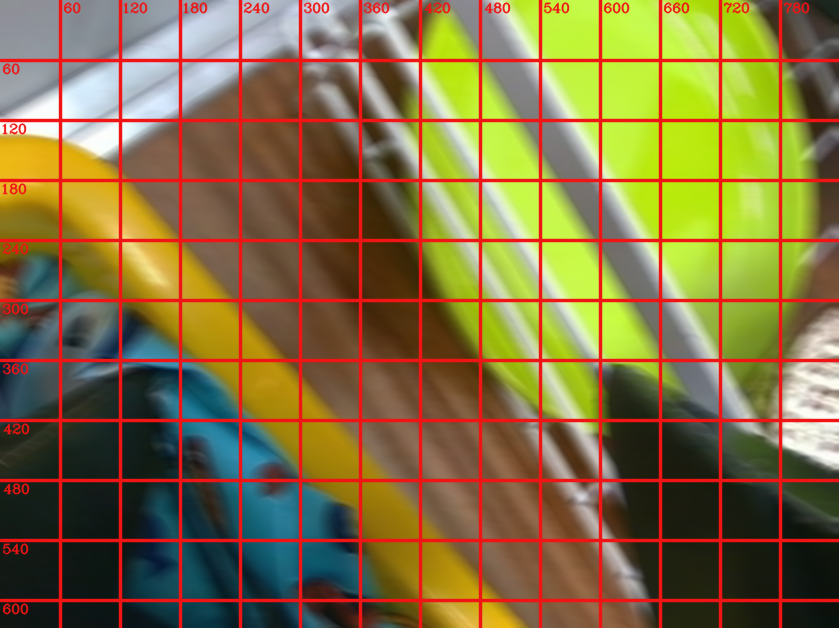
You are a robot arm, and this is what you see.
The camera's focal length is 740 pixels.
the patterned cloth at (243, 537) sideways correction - Left: 0.025 metres
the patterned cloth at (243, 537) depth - 0.134 metres
